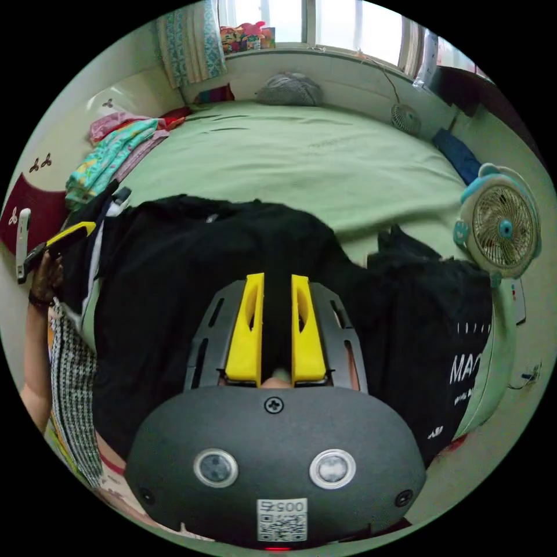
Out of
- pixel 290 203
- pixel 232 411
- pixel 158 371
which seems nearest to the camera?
pixel 232 411

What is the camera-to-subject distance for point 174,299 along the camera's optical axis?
211 mm

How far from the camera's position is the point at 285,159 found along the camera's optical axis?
0.326m

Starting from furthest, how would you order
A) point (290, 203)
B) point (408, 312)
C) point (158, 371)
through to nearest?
point (290, 203), point (158, 371), point (408, 312)

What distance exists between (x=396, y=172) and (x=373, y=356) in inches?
19.18

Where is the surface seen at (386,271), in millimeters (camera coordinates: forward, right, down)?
(169, 126, -12)

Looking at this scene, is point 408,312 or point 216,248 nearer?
point 408,312

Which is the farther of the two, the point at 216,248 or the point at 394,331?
the point at 216,248

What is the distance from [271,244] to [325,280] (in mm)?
87

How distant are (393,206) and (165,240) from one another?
427 mm

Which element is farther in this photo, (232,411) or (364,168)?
(364,168)

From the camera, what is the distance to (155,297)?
214mm

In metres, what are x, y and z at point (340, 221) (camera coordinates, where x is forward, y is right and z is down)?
(0.233, 0.093, -0.093)

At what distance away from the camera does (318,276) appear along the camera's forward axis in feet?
0.697

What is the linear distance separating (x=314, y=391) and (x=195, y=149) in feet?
2.135

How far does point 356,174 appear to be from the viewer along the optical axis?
0.985ft

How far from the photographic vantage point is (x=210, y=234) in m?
0.243

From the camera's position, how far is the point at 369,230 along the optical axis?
0.765 feet

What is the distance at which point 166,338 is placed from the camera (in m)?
0.191

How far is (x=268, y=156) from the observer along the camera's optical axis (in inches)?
13.17

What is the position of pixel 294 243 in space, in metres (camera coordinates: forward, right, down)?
(0.217, 0.019, -0.052)

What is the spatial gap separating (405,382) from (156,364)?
1.072 ft

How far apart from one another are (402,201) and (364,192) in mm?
94
